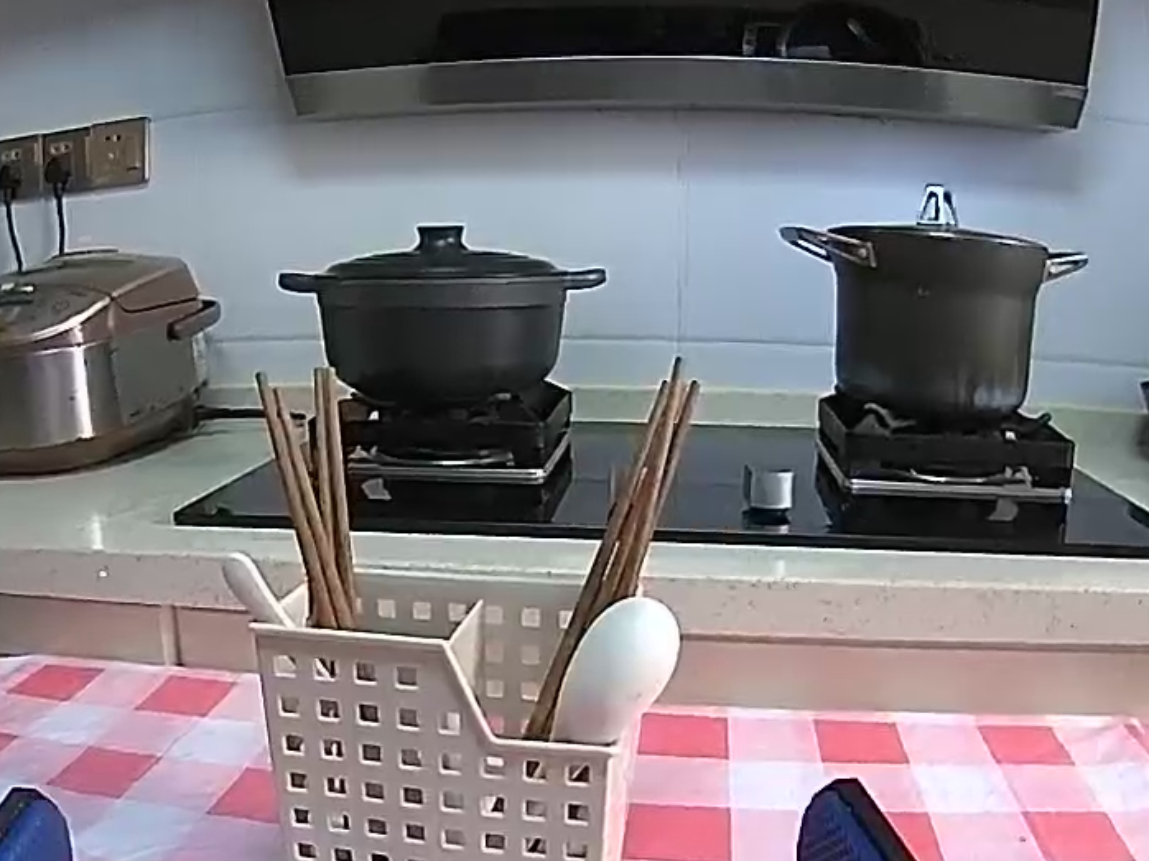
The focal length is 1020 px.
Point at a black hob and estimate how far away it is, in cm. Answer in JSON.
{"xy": [1092, 524], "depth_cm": 68.1}
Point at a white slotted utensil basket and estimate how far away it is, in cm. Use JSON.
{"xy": [415, 814], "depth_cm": 40.6}
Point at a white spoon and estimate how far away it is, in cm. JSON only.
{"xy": [626, 659], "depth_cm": 36.1}
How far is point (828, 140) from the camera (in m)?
1.05
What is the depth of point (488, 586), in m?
0.46
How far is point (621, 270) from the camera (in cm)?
115.4
